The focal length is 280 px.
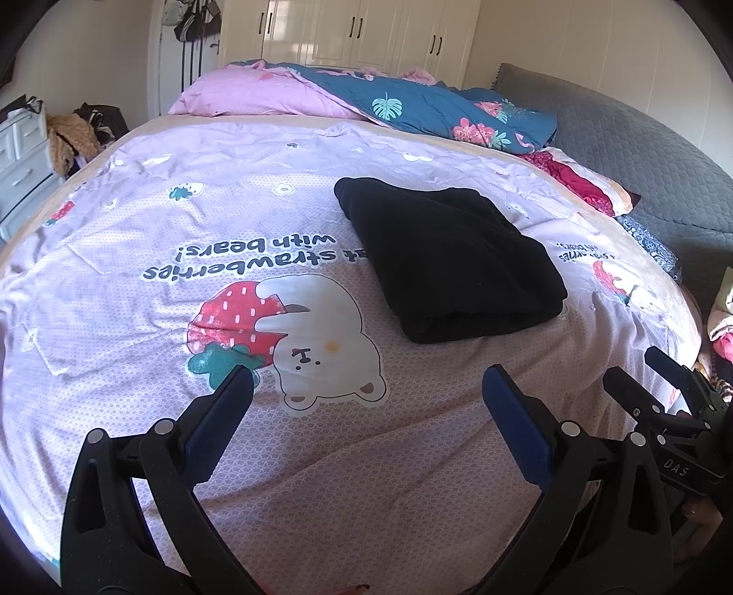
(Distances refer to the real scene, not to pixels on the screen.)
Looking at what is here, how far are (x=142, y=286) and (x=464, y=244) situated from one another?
314 mm

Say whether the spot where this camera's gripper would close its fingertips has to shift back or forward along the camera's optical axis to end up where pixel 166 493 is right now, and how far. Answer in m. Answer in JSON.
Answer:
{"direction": "back", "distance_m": 0.093}

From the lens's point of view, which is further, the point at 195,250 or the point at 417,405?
the point at 195,250

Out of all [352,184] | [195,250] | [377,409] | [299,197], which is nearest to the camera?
[377,409]

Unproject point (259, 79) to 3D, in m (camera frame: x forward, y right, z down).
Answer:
(0.854, -0.438, -0.873)

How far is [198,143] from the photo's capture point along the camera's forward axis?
0.475 meters

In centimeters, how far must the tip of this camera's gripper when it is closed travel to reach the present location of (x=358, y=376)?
6.6

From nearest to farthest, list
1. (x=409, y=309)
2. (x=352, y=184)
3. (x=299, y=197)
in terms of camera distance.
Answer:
1. (x=409, y=309)
2. (x=352, y=184)
3. (x=299, y=197)

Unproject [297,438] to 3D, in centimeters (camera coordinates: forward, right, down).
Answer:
(14.9, -4.1, 8.8)

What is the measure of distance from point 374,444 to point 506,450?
0.095 m

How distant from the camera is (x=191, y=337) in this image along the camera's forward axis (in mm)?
191

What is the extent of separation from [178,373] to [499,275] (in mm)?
271

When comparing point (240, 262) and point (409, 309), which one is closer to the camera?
point (409, 309)

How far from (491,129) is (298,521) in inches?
51.43

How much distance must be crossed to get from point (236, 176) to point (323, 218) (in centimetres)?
17.8

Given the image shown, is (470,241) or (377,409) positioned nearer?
(377,409)

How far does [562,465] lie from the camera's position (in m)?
0.048

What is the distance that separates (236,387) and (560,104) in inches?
79.03

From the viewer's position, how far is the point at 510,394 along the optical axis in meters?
0.083

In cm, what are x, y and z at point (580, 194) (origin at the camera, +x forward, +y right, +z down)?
(85.7, 87.9, -39.9)

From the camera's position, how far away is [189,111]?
33.98 inches

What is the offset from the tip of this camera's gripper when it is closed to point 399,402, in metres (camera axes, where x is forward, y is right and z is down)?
(0.048, 0.023, 0.040)

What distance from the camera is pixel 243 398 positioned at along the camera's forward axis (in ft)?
0.319

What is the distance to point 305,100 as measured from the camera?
907 mm

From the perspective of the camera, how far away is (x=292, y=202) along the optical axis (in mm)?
369

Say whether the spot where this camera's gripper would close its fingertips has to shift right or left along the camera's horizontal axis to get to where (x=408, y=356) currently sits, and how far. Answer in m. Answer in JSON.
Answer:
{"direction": "right", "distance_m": 0.033}

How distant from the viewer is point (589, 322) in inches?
10.43
